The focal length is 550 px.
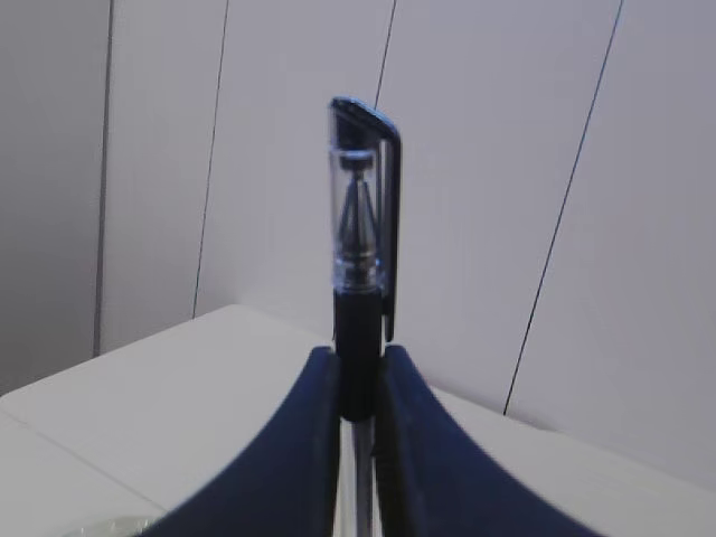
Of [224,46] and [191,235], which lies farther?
[191,235]

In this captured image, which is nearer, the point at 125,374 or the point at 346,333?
the point at 346,333

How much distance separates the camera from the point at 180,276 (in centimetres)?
147.5

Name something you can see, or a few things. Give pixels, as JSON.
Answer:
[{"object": "clear cap", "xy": [359, 213]}]

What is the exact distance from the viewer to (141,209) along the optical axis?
149.1cm

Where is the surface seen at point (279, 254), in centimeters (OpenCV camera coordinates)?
(-19.1, 1.9, 129.5)

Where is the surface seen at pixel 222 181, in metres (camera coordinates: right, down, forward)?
(-0.335, -0.157, 1.335)

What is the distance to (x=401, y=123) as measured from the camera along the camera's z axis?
1.069 m

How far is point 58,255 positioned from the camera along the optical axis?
1.461m

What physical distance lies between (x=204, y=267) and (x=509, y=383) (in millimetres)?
807

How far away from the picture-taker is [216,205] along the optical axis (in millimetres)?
1359

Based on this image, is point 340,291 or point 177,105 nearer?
point 340,291

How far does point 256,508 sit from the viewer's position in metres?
0.064

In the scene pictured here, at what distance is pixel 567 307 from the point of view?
99.4cm

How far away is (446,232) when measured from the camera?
107.2cm

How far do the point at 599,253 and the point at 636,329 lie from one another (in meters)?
0.145

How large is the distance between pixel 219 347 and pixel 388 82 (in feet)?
2.107

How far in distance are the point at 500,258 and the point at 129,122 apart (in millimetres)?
1015
